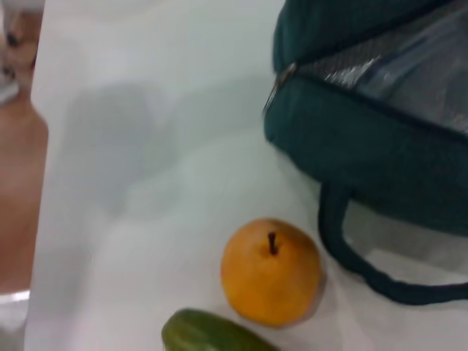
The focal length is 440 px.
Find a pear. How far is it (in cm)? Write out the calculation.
Position in the image: (270, 272)
Opposite edges: (225, 246), (315, 298)
Size in pixels = sqrt((315 - 225)**2 + (298 - 246)**2) = 104 px
Actual size ~ 7.2 cm
Distance from the camera = focal length * actual size / size in pixels = 440 * 7.2 / 104 = 30.5 cm
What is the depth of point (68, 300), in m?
0.348
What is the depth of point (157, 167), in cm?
40.6
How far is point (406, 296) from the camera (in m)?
0.326
